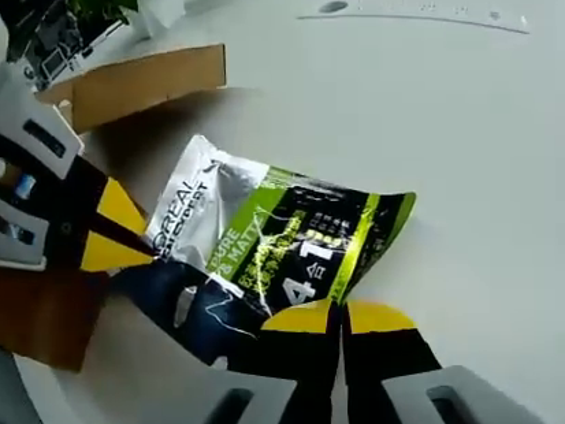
1. how far away is point (493, 253) from the brown cardboard shoe box at pixel (119, 89)
Answer in mm.
238
2. Ranking the brown cardboard shoe box at pixel (119, 89) and point (359, 73) by distance from the camera, which comes out farther?
point (359, 73)
3. the depth at the large white table at pixel (556, 126)? Answer in mm.
126
4. Estimate the distance between the camera and point (329, 44). Answer in mm.
255
